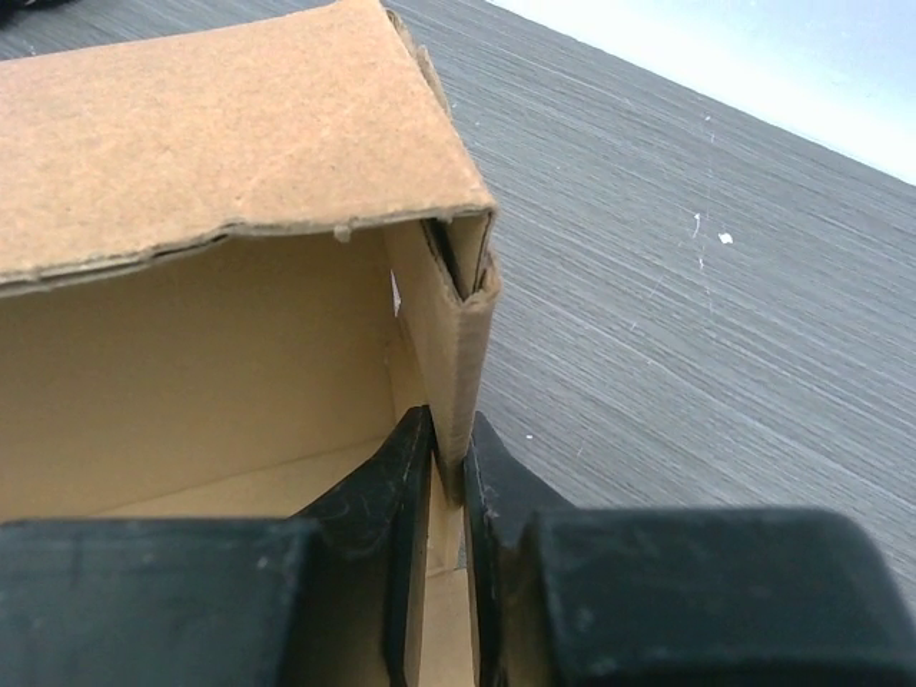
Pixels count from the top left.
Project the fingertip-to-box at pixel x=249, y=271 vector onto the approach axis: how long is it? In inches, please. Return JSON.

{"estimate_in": 1.5}

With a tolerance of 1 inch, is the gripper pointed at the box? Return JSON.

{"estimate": false}

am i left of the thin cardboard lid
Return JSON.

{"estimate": false}

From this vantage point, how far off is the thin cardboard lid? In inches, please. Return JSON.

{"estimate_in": 3.8}

